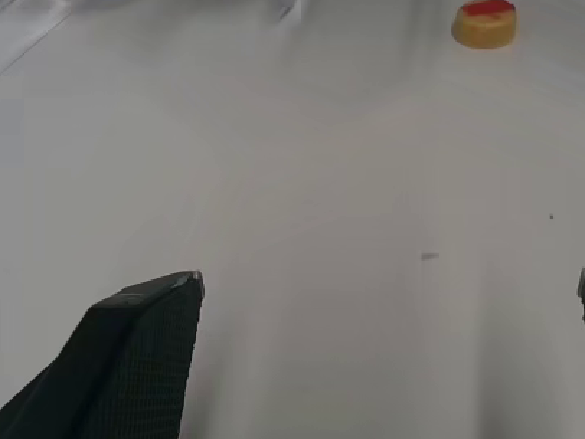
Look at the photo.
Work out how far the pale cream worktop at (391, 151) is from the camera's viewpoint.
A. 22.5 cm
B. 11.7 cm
A
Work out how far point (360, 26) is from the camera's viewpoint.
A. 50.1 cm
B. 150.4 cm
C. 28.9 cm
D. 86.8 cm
C
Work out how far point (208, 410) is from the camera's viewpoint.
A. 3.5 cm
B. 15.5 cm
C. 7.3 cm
B
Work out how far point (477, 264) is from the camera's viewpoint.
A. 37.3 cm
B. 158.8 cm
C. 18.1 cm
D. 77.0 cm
C
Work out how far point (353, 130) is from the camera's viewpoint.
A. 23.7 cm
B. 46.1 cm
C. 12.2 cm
A
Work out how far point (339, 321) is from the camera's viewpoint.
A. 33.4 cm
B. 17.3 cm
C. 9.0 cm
B
